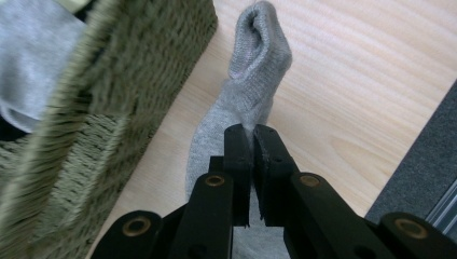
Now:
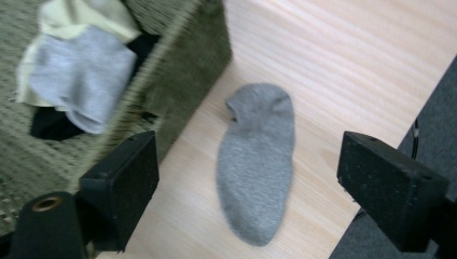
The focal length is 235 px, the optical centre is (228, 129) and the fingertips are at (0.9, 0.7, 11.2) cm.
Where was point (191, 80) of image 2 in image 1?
[163, 62]
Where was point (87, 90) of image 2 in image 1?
[26, 80]
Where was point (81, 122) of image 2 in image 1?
[22, 123]
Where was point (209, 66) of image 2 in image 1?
[188, 40]
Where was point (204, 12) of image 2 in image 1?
out of view
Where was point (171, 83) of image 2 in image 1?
[132, 71]
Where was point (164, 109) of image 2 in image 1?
[127, 105]
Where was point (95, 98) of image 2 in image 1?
[38, 91]
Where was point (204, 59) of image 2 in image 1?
[180, 32]
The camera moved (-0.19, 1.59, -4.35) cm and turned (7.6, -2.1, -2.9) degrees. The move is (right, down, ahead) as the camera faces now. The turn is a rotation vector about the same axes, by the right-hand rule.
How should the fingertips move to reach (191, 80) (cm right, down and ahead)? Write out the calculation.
Same point in image 1: (163, 62)
Lens distortion: small
Without the rotation = (163, 62) rotated by (-7.6, 2.1, 2.9) degrees = (176, 92)
Parallax in x = 176 − 191 = -15 px
Pixels from centre = 176 − 228 = -52 px
Depth = (focal length × move right − pixels from centre × move ahead) ÷ parallax = (235 × (-0.19) − (-52) × (-4.35)) ÷ (-15) = (-44.65 − 226.2) ÷ (-15) = -270.85 ÷ (-15) = 18.1 cm
Right of the camera = (x − centre x) × depth ÷ focal length = (191 − 228) × 18.1 ÷ 235 = -2.8 cm
Down from the camera = (y − centre y) × depth ÷ focal length = (80 − 129) × 18.1 ÷ 235 = -3.8 cm
Offset = (right, down, depth) − fingertips = (-2.8, -3.8, 18.1) − (0.9, 0.7, 11.2) = (-3.7, -4.5, 6.9) cm
Would closing now pinch that exact spot? no
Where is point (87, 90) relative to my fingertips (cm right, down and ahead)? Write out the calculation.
Same point in image 1: (26, 80)
Lens distortion: small
Without the rotation = (26, 80) rotated by (-7.6, 2.1, 2.9) degrees = (46, 103)
Parallax in x = 46 − 87 = -41 px
Pixels from centre = 46 − 228 = -182 px
Depth = (focal length × move right − pixels from centre × move ahead) ÷ parallax = (235 × (-0.19) − (-182) × (-4.35)) ÷ (-41) = (-44.65 − 791.7) ÷ (-41) = -836.35 ÷ (-41) = 20.4 cm
Right of the camera = (x − centre x) × depth ÷ focal length = (87 − 228) × 20.4 ÷ 235 = -12.2 cm
Down from the camera = (y − centre y) × depth ÷ focal length = (90 − 129) × 20.4 ÷ 235 = -3.4 cm
Offset = (right, down, depth) − fingertips = (-12.2, -3.4, 20.4) − (0.9, 0.7, 11.2) = (-13.1, -4.1, 9.2) cm
Would closing now pinch that exact spot? no
